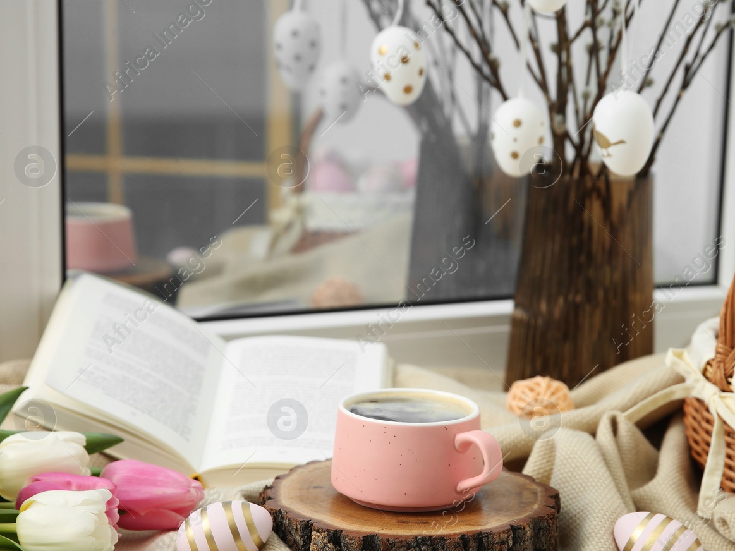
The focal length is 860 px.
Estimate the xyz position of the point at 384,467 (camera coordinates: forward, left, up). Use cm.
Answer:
(64, -1, -14)

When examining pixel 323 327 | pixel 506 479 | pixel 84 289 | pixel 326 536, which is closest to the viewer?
pixel 326 536

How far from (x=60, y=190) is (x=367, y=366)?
1.38 ft

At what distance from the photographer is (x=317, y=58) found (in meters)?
1.17

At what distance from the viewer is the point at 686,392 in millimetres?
842

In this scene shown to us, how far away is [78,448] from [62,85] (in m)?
0.52

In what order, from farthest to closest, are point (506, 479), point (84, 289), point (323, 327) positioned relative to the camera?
point (323, 327)
point (84, 289)
point (506, 479)

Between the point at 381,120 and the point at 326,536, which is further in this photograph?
the point at 381,120

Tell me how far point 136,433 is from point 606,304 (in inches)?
22.0

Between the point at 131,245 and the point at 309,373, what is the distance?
13.5 inches

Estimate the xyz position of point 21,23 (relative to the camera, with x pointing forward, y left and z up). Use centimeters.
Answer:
(98, 38, 28)

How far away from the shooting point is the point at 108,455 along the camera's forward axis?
829 millimetres

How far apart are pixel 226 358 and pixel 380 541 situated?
44cm

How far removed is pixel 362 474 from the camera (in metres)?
0.65

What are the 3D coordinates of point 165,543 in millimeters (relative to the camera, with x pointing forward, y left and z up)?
(678, 156, -209)

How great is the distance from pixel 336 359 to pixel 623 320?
1.16 feet

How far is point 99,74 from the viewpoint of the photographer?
1087 millimetres

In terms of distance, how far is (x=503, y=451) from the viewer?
2.65 ft

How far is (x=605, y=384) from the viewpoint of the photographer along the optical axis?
101 cm

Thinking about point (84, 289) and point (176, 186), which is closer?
point (84, 289)

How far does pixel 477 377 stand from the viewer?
3.75 feet

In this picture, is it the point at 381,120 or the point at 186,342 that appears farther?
the point at 381,120

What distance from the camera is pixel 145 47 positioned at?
1102mm
